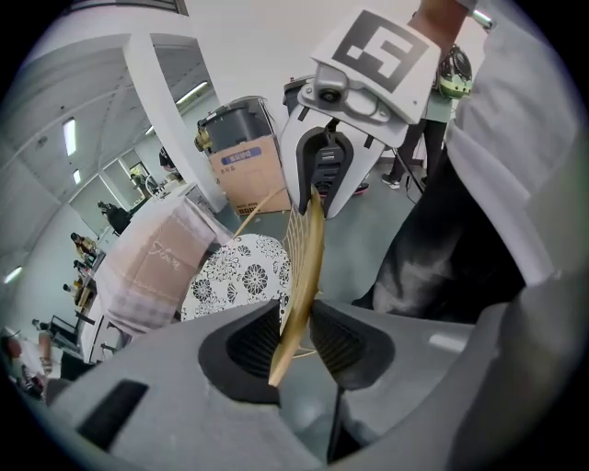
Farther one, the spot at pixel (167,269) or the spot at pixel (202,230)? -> The spot at pixel (202,230).
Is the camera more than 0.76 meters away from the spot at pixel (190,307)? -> No.
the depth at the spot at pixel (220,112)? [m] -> 0.852 meters.
